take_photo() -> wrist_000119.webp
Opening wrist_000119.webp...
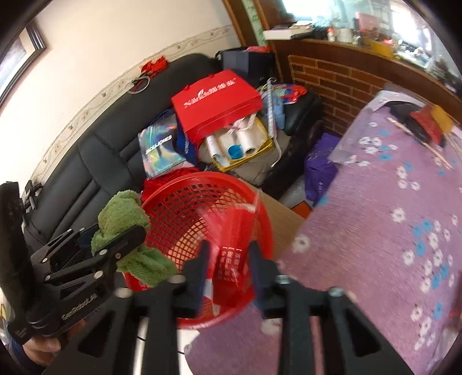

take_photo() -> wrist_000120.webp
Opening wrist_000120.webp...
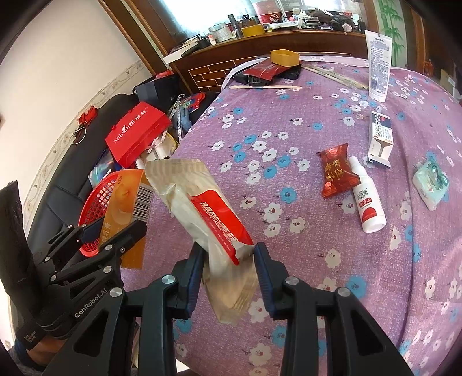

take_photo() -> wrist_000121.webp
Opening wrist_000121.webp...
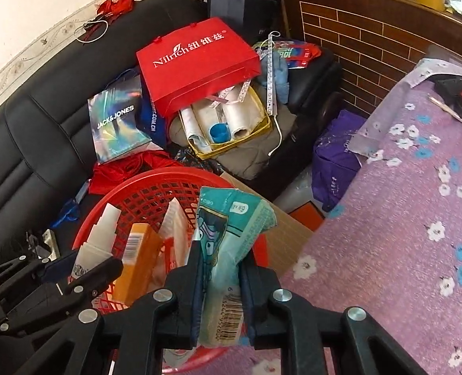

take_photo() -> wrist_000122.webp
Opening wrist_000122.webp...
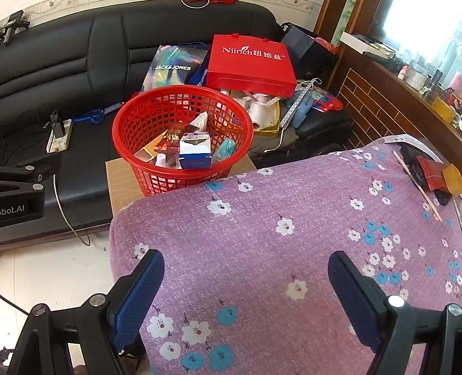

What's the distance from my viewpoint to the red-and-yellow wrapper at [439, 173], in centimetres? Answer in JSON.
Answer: {"answer_cm": 35.6}
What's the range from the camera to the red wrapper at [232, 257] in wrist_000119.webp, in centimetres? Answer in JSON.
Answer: {"answer_cm": 11.3}
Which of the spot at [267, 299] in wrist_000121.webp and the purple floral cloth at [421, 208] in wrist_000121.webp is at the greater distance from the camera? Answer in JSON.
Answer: {"answer": "purple floral cloth at [421, 208] in wrist_000121.webp"}
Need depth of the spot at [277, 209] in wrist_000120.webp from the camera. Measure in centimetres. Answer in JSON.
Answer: {"answer_cm": 21.1}
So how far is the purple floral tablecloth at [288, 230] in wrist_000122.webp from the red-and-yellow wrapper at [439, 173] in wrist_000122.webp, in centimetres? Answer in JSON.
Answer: {"answer_cm": 40.5}
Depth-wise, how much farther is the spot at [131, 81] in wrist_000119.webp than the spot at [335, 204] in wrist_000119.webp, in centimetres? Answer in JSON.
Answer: {"answer_cm": 61.9}
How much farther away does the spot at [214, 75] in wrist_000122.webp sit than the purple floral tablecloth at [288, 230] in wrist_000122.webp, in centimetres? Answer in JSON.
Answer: {"answer_cm": 52.5}
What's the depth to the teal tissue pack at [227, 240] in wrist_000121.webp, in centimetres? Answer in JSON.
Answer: {"answer_cm": 10.2}
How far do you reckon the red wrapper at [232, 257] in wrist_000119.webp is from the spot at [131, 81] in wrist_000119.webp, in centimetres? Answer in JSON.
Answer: {"answer_cm": 122.6}
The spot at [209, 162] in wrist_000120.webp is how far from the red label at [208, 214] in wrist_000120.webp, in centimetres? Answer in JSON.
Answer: {"answer_cm": 21.1}
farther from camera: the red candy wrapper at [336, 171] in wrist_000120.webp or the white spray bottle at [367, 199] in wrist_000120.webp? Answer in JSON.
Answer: {"answer": "red candy wrapper"}
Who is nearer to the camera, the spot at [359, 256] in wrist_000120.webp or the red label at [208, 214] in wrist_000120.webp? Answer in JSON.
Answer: {"answer": "red label at [208, 214] in wrist_000120.webp"}
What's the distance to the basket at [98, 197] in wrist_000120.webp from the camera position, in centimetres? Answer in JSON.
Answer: {"answer_cm": 37.9}
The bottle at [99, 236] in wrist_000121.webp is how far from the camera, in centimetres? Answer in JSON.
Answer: {"answer_cm": 17.2}
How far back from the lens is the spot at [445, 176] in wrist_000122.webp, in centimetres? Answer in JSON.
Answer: {"answer_cm": 35.1}
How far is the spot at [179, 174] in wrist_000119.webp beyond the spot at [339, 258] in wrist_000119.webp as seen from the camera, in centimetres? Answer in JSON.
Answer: {"answer_cm": 65.5}
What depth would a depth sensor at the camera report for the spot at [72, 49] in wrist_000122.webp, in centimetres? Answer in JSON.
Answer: {"answer_cm": 72.8}
